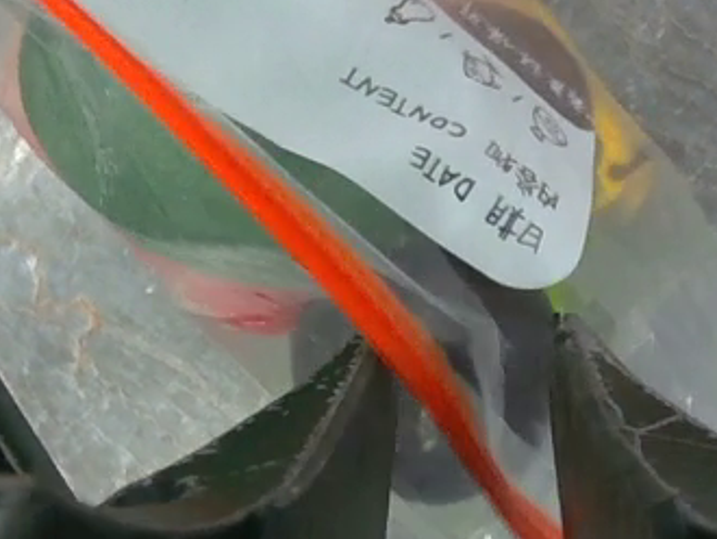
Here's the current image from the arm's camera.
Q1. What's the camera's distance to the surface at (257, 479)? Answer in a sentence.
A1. I'd estimate 8.2 cm.

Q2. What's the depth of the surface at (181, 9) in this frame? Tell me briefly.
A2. Roughly 14.2 cm from the viewpoint.

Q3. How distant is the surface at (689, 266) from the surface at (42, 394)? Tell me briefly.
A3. About 25.4 cm.

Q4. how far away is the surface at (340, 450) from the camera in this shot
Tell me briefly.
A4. Around 8.9 cm.

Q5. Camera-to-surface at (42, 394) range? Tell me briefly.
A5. Roughly 33.9 cm from the viewpoint.

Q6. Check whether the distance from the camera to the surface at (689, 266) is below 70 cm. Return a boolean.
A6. True

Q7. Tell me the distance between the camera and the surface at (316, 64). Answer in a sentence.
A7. The surface at (316, 64) sits about 14.6 cm away.

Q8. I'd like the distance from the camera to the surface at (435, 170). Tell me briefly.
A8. 14.3 cm or so.

